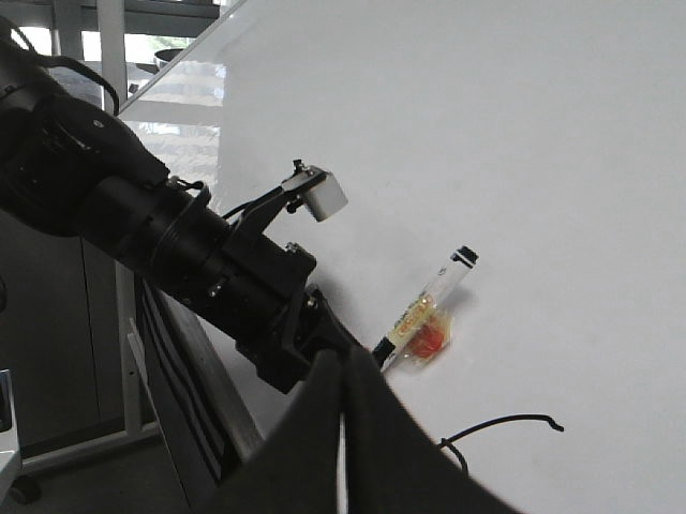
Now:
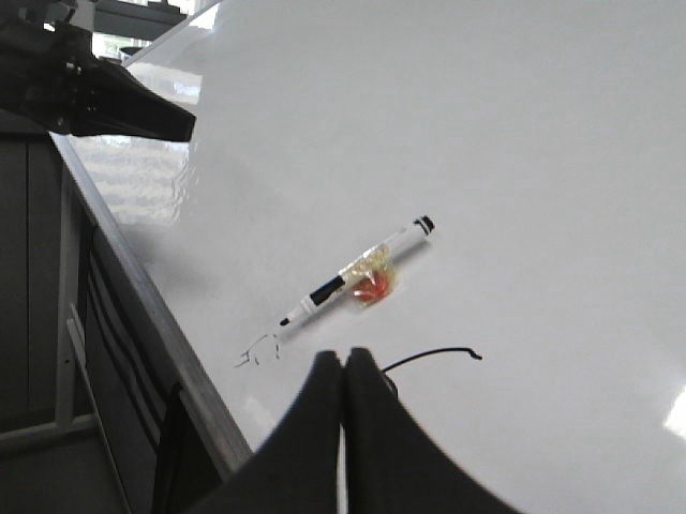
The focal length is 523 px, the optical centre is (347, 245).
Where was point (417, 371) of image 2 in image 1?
[490, 440]
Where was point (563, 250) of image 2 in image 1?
[655, 296]
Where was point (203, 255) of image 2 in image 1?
hidden
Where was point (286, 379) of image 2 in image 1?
hidden
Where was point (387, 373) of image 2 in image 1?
[453, 443]
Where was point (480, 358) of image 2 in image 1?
[562, 428]
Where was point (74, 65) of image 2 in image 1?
moved
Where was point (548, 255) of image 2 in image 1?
[637, 302]
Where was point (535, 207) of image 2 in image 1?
[616, 241]
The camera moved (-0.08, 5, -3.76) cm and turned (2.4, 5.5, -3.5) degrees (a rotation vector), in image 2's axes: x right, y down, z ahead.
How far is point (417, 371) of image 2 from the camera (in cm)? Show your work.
Match in image 1: (490, 440)
Lens distortion: small
Corrected for the turn = (490, 440) rotated by (-2.4, -5.5, 3.5) degrees = (427, 468)
Disparity in y = 468 - 371 = 97 px
Pixels from centre = 468 - 245 = 223 px
Depth = (focal length · move down - pixels from centre · move ahead) / disparity = (523 · 5 - 223 · (-3.76)) / 97 = (2615 - (-838.48)) / 97 = 3453.48 / 97 = 35.6 cm
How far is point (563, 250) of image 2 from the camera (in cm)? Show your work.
Match in image 1: (655, 296)
Lens distortion: small
Corrected for the turn = (655, 296) rotated by (-2.4, -5.5, 3.5) degrees = (588, 332)
Disparity in y = 332 - 250 = 82 px
Pixels from centre = 332 - 245 = 87 px
Depth = (focal length · move down - pixels from centre · move ahead) / disparity = (523 · 5 - 87 · (-3.76)) / 82 = (2615 - (-327.12)) / 82 = 2942.12 / 82 = 35.9 cm
